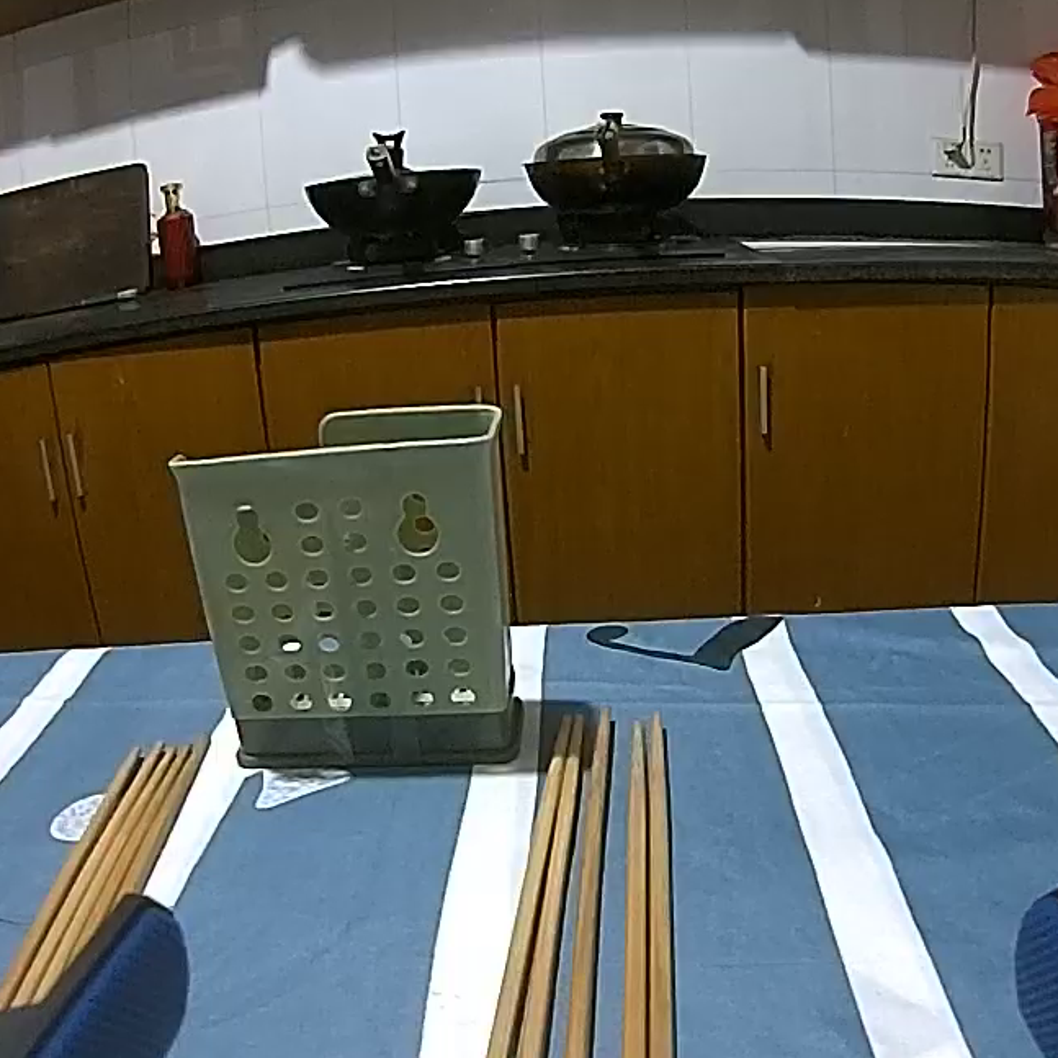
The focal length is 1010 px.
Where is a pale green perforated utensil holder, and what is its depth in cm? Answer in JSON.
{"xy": [344, 560], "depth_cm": 39.2}
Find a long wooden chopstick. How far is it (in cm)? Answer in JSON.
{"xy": [661, 833], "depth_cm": 37.2}
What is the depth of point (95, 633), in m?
1.641
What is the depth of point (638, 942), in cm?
31.2
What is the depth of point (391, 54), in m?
1.789
